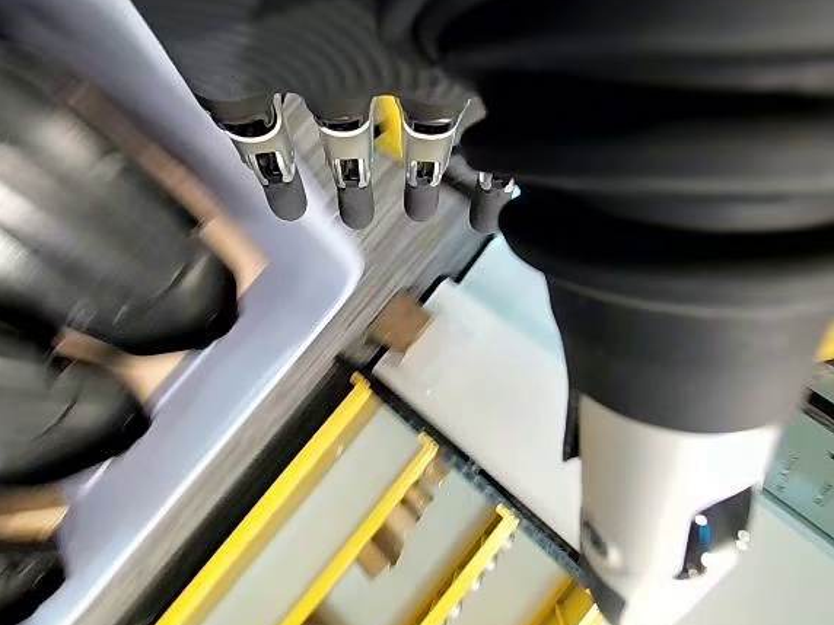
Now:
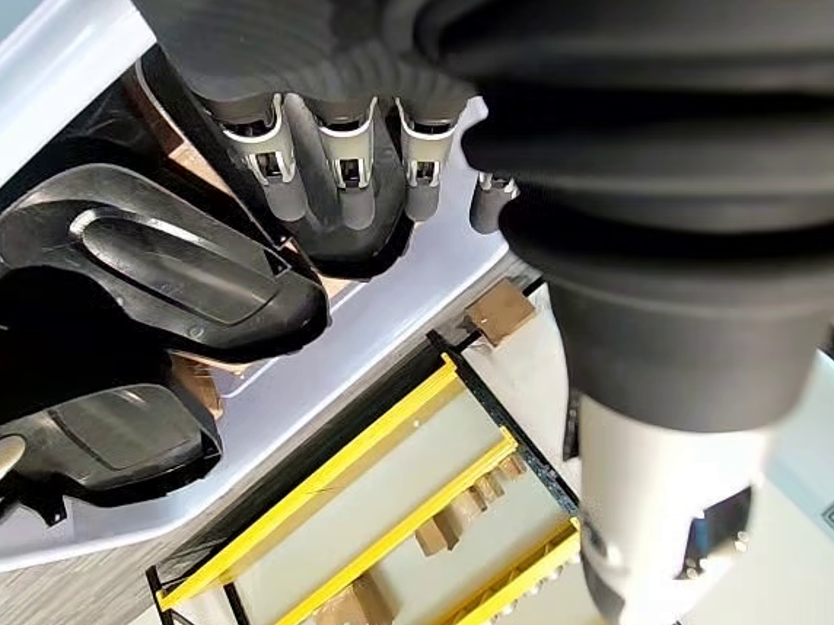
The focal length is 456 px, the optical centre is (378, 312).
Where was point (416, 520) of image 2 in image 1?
[354, 546]
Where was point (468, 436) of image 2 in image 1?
[391, 450]
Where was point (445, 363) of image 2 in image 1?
[357, 382]
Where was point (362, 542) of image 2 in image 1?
[304, 583]
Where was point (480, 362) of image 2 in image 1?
[391, 374]
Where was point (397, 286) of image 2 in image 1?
[256, 335]
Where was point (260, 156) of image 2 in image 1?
on the gripper
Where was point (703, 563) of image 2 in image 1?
on the gripper
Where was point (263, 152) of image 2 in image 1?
on the gripper
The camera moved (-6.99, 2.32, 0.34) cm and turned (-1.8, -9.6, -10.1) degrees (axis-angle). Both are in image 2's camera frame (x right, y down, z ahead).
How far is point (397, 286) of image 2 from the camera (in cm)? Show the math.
In image 1: (256, 335)
Lens distortion: small
Corrected for the turn = (256, 335) rotated by (1.8, 9.6, 10.1) degrees = (334, 306)
Disparity in x = 334 - 397 = -63 px
Pixels from centre = 334 - 378 = -44 px
Depth = (focal length * move right - pixels from centre * move ahead) / disparity = (456 * (-6.99) - (-44) * 0.34) / (-63) = (-3187.44 - (-14.96)) / (-63) = -3172.48 / (-63) = 50.4 cm
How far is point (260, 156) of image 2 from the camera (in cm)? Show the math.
In image 1: it moves with the camera, so can't triangulate
Depth by eye ≈ 14.0 cm
